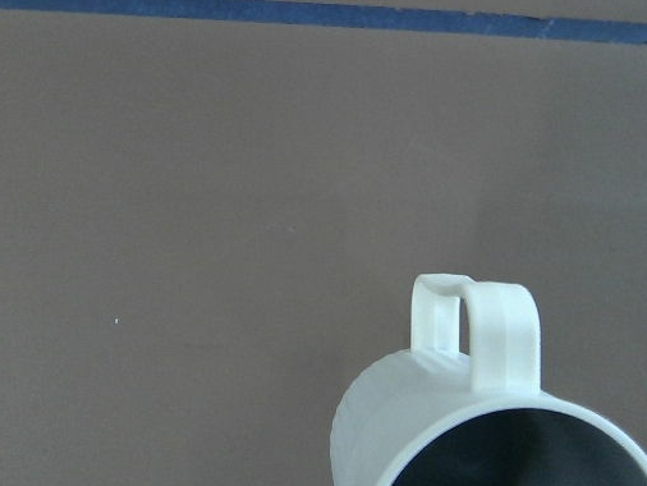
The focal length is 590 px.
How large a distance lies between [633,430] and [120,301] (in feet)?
0.843

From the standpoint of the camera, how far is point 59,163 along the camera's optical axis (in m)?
0.261

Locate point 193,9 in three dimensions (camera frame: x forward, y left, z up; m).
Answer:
(0.259, 0.057, 0.102)

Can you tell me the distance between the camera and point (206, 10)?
0.259 meters

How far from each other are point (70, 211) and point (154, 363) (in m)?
0.079

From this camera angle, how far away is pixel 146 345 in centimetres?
27.3

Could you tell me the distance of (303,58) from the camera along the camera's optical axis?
10.43 inches

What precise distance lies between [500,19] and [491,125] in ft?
0.157

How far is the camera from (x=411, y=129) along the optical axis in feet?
0.894

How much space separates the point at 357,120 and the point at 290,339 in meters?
0.105

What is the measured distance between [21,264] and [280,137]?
12.9cm

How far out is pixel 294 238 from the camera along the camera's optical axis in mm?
273

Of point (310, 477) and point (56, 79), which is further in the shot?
point (310, 477)

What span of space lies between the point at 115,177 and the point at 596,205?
22.4 centimetres

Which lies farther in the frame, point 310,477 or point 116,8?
point 310,477

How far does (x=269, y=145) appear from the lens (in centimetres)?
26.8

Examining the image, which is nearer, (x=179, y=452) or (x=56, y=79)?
(x=56, y=79)

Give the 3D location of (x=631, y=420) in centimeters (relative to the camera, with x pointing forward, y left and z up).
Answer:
(29.7, -15.2, -8.8)

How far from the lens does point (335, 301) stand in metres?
0.278

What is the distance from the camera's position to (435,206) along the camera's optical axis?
10.92 inches

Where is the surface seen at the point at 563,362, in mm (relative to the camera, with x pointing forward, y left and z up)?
(291, -117, -58)
